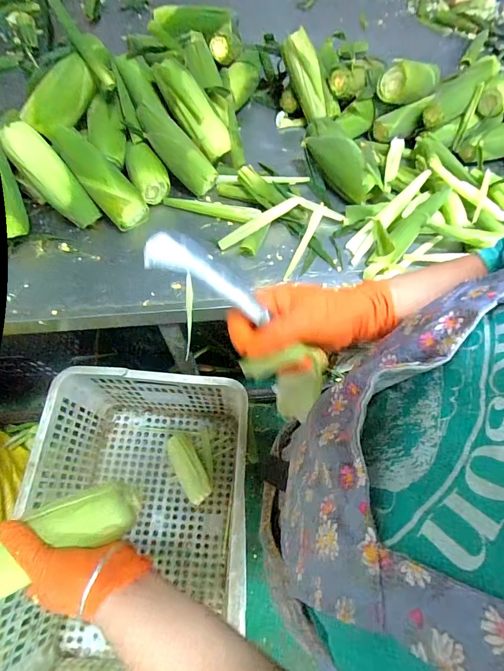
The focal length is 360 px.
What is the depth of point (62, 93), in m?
0.622
